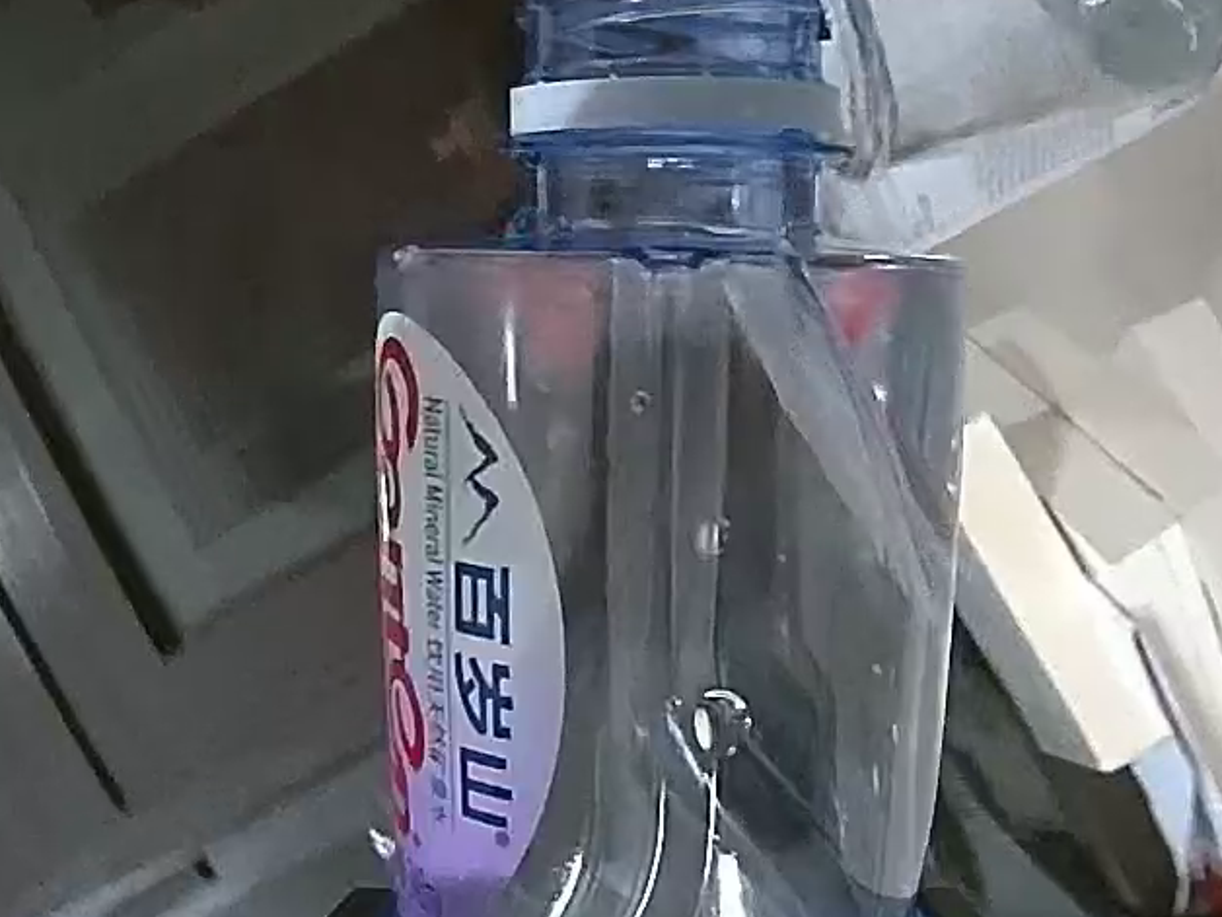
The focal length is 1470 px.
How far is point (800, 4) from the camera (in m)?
0.121
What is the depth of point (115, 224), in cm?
84.6
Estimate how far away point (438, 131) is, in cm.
84.5
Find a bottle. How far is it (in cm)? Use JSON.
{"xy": [660, 425], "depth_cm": 11.6}
